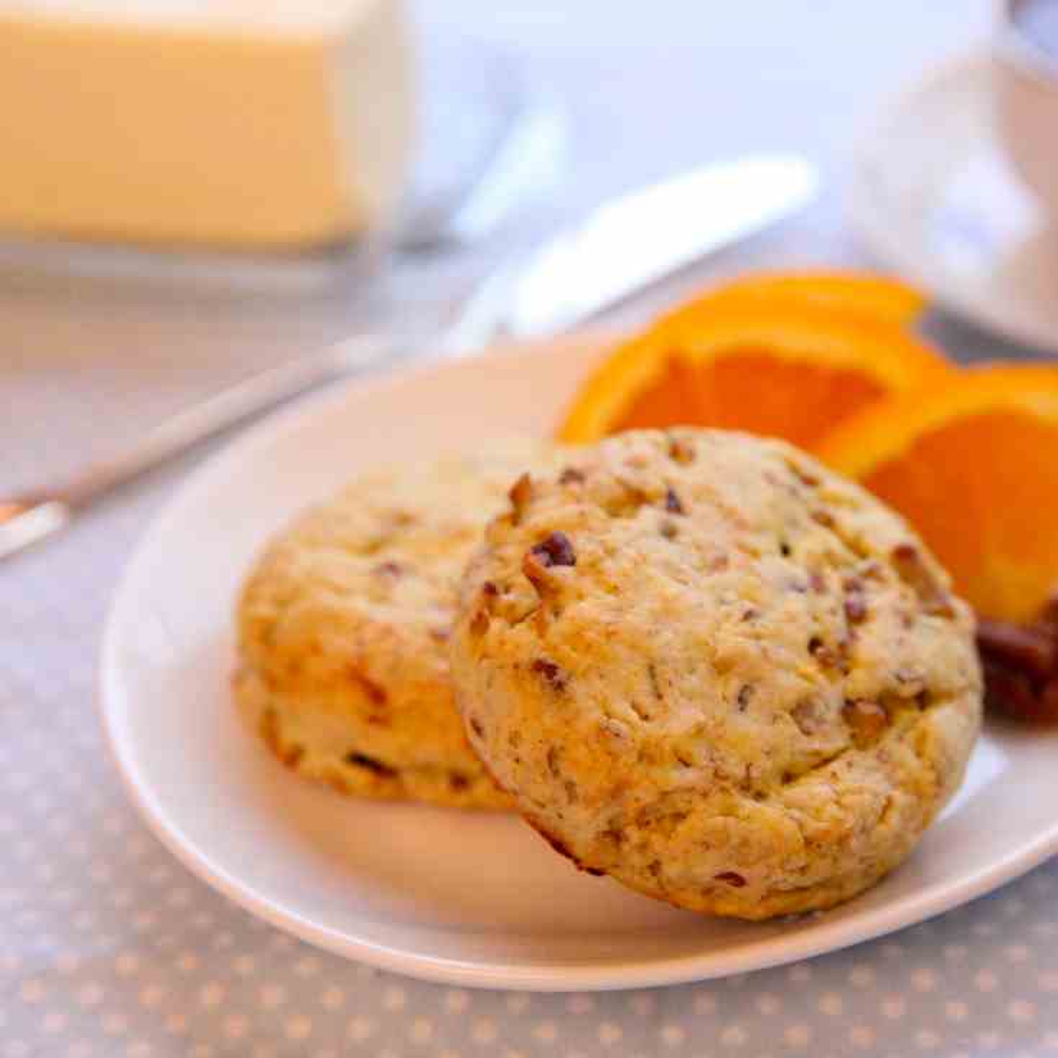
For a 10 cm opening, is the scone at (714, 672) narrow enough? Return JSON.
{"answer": true}

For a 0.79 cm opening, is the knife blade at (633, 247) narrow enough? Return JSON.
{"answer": false}

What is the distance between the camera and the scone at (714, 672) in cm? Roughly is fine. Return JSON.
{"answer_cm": 32}

